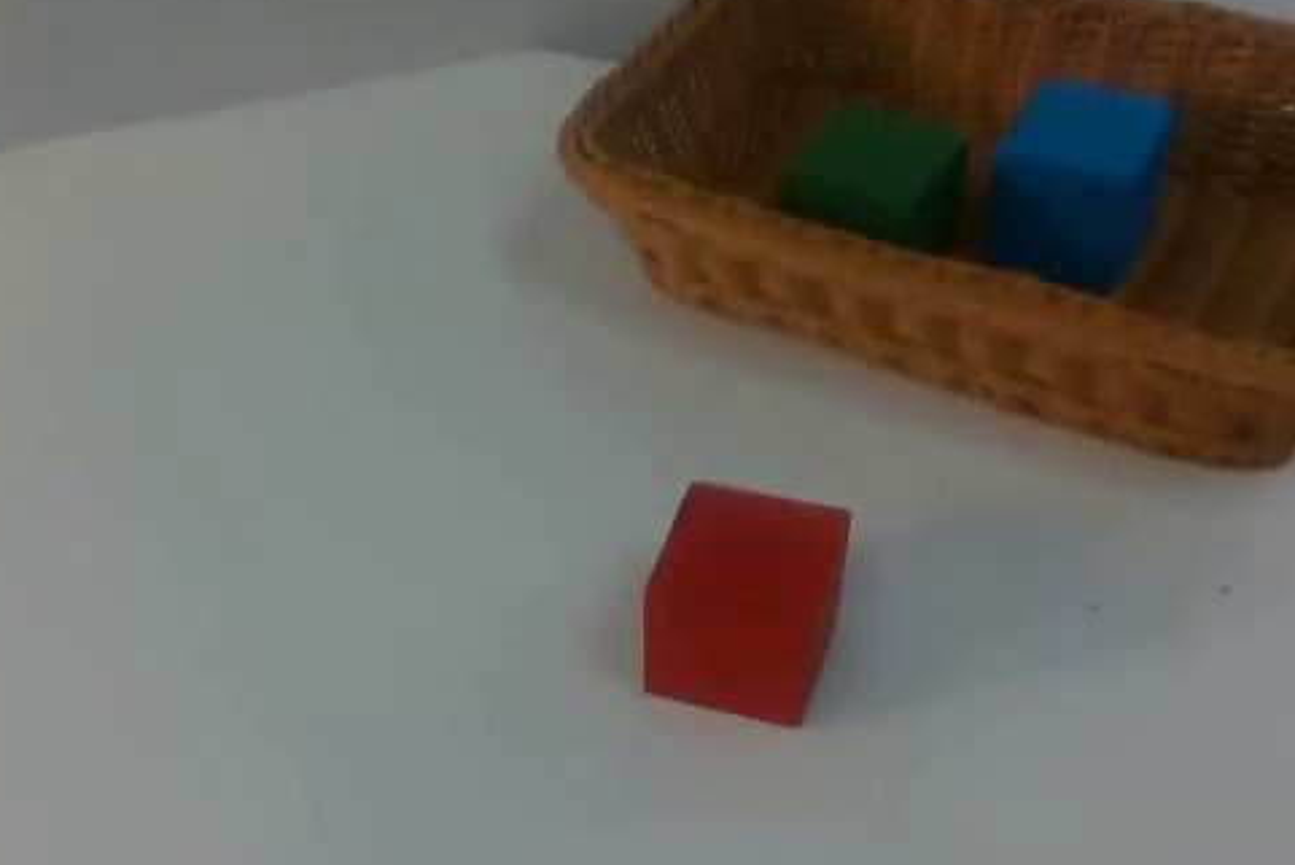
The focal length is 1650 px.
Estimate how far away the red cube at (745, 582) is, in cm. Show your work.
Physical size ≈ 6.7 cm
Endpoints: (714, 710), (768, 493)
Size in pixels = √((768 - 714)² + (710 - 493)²) = 224 px
Distance = focal length · physical size / size in pixels = 1650 · 6.7 / 224 = 49.4 cm
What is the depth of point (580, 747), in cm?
49.9
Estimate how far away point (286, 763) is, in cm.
50.3
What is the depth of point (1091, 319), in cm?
51.5
